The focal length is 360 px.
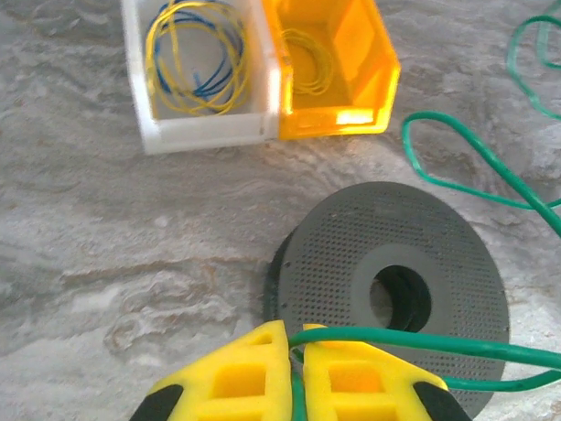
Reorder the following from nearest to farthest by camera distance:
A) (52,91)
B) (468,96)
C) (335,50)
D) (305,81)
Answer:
(52,91) < (305,81) < (335,50) < (468,96)

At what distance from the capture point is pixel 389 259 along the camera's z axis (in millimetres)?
288

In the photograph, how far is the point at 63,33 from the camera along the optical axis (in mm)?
365

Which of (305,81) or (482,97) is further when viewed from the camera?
(482,97)

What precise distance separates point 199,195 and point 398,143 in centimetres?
23.5

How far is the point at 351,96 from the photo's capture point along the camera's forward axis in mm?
414

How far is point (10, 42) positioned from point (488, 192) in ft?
1.743

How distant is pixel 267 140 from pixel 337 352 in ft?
0.935

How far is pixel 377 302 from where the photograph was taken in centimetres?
34.1

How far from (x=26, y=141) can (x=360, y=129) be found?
0.312 meters

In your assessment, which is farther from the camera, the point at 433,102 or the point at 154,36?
the point at 433,102

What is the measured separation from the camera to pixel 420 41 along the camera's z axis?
18.83 inches

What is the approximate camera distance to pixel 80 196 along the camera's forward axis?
0.317 m

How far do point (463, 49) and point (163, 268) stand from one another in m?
0.486

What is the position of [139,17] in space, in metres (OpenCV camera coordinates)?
(-0.128, -0.175, 0.327)

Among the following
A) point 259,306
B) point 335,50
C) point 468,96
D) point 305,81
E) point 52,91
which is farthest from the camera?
point 468,96

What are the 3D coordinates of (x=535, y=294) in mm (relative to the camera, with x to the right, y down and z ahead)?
(283, 93, 388)

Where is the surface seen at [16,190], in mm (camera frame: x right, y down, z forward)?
(-224, -17, 307)

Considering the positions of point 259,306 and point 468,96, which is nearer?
point 259,306

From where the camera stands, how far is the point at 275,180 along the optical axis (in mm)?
363

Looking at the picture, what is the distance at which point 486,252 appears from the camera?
31.0cm

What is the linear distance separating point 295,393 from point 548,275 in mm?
455

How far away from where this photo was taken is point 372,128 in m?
0.371
